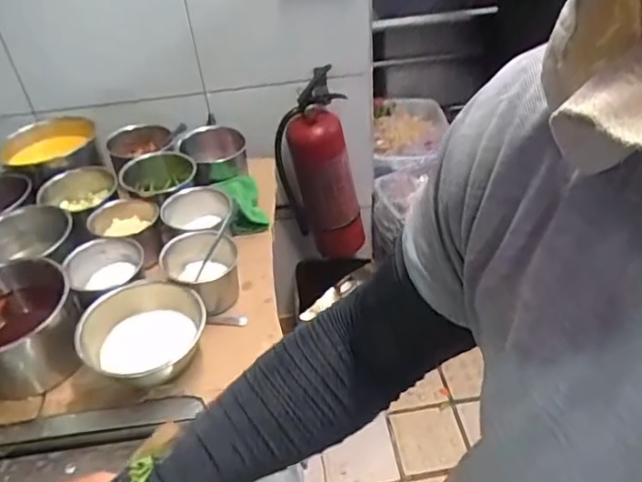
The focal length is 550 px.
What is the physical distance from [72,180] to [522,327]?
0.940 m

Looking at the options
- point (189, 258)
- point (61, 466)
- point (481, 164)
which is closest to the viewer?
point (481, 164)

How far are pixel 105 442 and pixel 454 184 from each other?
0.656 meters

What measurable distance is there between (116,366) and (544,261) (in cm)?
68.5

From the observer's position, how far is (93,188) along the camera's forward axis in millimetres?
1039

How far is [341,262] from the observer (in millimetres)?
1579

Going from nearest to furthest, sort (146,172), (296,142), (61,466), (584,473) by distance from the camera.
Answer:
(584,473), (61,466), (146,172), (296,142)

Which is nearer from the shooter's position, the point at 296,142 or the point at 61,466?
the point at 61,466

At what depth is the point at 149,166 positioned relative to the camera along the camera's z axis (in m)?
1.054

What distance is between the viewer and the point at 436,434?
4.822 ft

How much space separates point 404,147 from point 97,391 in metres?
1.063

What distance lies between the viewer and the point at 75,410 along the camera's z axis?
0.750 metres

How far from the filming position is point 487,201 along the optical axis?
0.264 m

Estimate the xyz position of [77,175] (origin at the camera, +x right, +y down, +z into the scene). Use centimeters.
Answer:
(-44.1, -11.8, 100.1)

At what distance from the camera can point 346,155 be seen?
1.268m

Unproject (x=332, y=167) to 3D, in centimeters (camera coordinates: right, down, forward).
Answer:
(2.6, -16.8, 126.8)

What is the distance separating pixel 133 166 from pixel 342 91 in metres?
0.480

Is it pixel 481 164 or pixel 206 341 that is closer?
pixel 481 164

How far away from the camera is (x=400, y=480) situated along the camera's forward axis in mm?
1447

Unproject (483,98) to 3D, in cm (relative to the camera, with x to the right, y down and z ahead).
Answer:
(8.4, -7.3, 28.4)

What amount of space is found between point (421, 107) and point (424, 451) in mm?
982

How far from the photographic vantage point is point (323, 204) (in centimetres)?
130.2

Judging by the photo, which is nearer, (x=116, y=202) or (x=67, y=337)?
(x=67, y=337)
